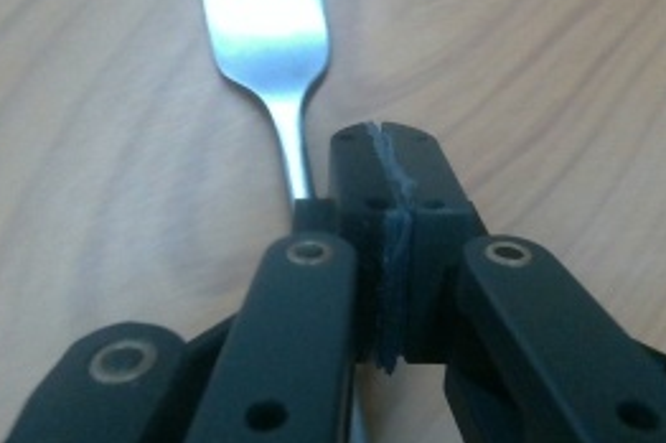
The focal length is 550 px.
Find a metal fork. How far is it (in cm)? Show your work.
Location: (263, 6)
Endpoints: (217, 62), (328, 47)
Size in the image = √((328 - 217)² + (62 - 47)²) = 112 px
Physical size ≈ 2.2 cm
Depth = focal length × physical size / size in the image = 550 × 2.2 / 112 = 10.8 cm
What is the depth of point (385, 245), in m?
0.08
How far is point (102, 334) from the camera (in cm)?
6.7
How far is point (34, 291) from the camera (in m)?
0.10
